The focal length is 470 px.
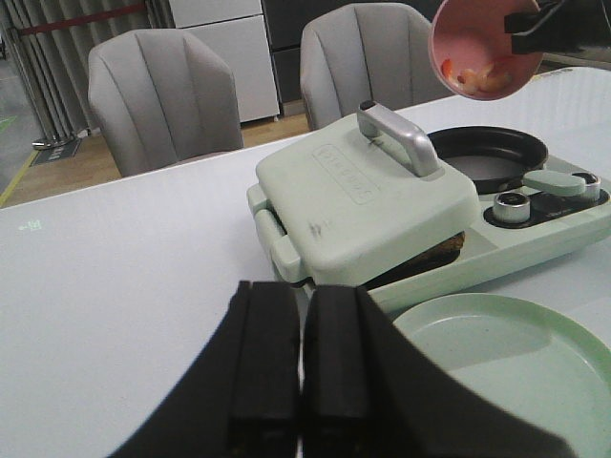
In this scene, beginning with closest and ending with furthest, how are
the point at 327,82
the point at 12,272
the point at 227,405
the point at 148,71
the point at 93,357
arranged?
the point at 227,405
the point at 93,357
the point at 12,272
the point at 327,82
the point at 148,71

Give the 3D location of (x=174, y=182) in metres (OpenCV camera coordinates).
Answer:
(-0.232, -0.044, 0.825)

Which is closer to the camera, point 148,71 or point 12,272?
point 12,272

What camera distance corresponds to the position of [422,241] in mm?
399

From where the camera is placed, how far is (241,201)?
72.2 centimetres

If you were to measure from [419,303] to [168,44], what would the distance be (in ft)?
4.866

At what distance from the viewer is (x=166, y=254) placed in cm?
61.9

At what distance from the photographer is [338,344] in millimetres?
92

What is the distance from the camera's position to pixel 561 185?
1.431 feet

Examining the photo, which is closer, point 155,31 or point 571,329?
point 571,329

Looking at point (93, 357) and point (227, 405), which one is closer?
point (227, 405)

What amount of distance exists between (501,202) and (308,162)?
0.207 metres

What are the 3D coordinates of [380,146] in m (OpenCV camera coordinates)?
(0.080, -0.066, 0.504)

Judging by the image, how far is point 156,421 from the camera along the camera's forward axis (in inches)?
2.59

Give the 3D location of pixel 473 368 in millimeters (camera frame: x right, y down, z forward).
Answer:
(136, 132, 386)

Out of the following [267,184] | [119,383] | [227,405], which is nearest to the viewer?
[227,405]

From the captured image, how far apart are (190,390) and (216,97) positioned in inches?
65.56

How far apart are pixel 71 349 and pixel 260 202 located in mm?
245

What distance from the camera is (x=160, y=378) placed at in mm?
429

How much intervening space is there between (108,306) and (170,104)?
1.260 metres

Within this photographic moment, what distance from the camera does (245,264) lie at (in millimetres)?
571

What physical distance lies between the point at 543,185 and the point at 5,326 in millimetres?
591

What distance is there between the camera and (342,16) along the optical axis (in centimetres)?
139.0
